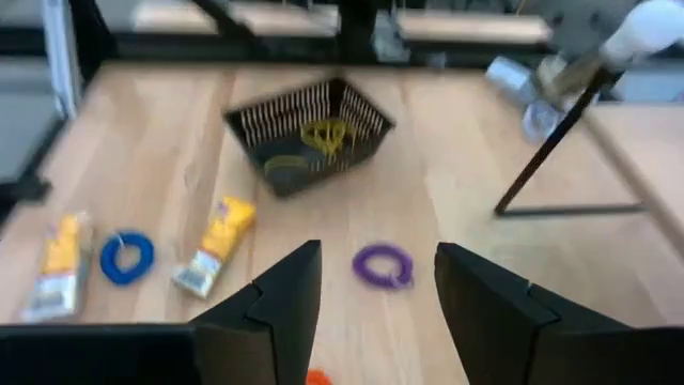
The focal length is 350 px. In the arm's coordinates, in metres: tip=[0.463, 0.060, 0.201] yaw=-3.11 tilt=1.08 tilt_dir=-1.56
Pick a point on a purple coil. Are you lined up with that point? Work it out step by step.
Purple coil: pixel (378, 250)
Going straight down, the gripper lands: below the image
Gap right in the image ~ 0.029 m
Gap up in the image ~ 0.118 m
Image right, in the arm's axes = (cos(yaw), sin(yaw)) = (cos(-3.11), sin(-3.11)) = (-1.000, -0.032)
Image up, in the arm's axes = (-sin(yaw), cos(yaw)) = (0.032, -1.000)
Move = gap right * image right + gap up * image up = 0.029 * (-1.000, -0.032) + 0.118 * (0.032, -1.000) = (-0.025, -0.119) m
Goal = tip + move = (0.463, 0.060) + (-0.025, -0.119) = (0.438, -0.059) m
Distance to move = sqrt((-0.025)**2 + (-0.119)**2) = 0.122 m
Lined up (within 0.02 m)? 0.122 >= 0.02, so no
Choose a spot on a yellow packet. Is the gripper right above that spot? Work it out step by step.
Yellow packet: pixel (231, 219)
Going straight down, the gripper lands: below the image
Gap right in the image ~ -0.107 m
Gap up in the image ~ 0.129 m
Image right, in the arm's axes = (cos(yaw), sin(yaw)) = (cos(-3.11), sin(-3.11)) = (-1.000, -0.032)
Image up, in the arm's axes = (-sin(yaw), cos(yaw)) = (0.032, -1.000)
Move = gap right * image right + gap up * image up = -0.107 * (-1.000, -0.032) + 0.129 * (0.032, -1.000) = (0.111, -0.126) m
Goal = tip + move = (0.463, 0.060) + (0.111, -0.126) = (0.574, -0.066) m
Distance to move = sqrt(0.111**2 + (-0.126)**2) = 0.168 m
Lined up (within 0.02 m)? 0.168 >= 0.02, so no
